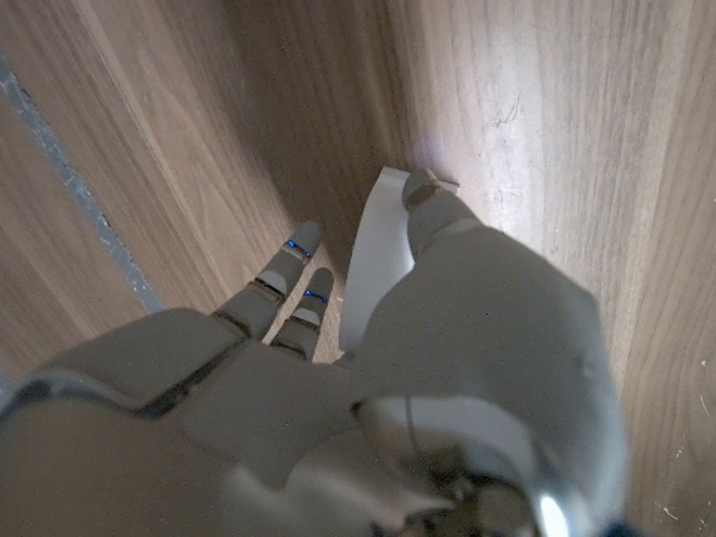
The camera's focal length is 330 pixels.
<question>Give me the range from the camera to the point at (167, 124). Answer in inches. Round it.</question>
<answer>8 in</answer>
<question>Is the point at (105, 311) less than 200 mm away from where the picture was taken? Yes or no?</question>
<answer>no</answer>
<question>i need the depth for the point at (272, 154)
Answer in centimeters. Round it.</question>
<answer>20 cm</answer>
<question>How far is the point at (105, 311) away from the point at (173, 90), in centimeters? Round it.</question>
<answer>21 cm</answer>
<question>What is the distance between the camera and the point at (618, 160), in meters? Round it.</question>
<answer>0.17 m</answer>
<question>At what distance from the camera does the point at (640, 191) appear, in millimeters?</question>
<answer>173 mm</answer>
